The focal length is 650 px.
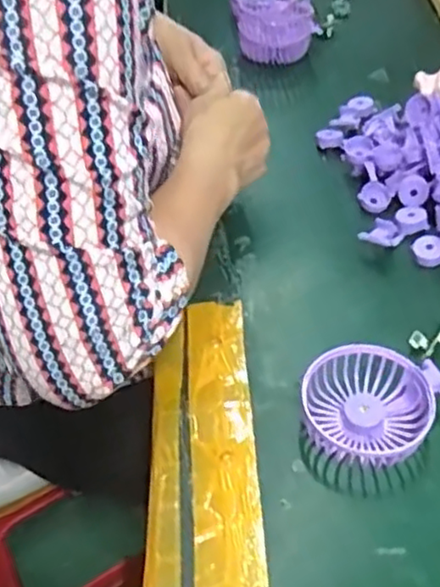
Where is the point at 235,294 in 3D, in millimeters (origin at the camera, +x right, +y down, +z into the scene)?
(13, 2, 550)

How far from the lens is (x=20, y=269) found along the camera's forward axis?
0.36 meters

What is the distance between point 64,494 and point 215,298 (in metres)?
0.34

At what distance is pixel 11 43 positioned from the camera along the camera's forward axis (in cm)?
32.7

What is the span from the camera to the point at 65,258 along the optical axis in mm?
353

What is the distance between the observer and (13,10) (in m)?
0.32

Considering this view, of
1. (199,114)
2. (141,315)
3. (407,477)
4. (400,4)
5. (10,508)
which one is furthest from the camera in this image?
(400,4)

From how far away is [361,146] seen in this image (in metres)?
0.65

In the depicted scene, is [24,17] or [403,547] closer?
[24,17]

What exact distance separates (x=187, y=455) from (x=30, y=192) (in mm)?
203

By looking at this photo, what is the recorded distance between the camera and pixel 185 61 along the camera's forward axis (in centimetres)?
64.4

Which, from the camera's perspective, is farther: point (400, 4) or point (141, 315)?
point (400, 4)

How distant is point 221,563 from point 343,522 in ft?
0.28

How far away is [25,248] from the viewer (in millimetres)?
352

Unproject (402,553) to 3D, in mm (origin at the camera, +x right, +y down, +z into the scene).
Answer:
(115, 164, 391)

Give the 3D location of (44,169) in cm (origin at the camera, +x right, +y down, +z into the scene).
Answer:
(-8.9, -6.2, 34.0)

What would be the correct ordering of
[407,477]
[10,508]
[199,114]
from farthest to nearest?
[10,508] > [199,114] > [407,477]

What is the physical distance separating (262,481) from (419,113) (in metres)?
0.40

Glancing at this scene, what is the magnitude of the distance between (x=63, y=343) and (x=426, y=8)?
2.637ft

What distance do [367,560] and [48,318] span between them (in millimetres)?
243

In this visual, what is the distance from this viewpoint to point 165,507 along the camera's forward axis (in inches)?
16.37

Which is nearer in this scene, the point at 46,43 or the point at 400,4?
the point at 46,43

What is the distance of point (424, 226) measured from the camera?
0.59 metres
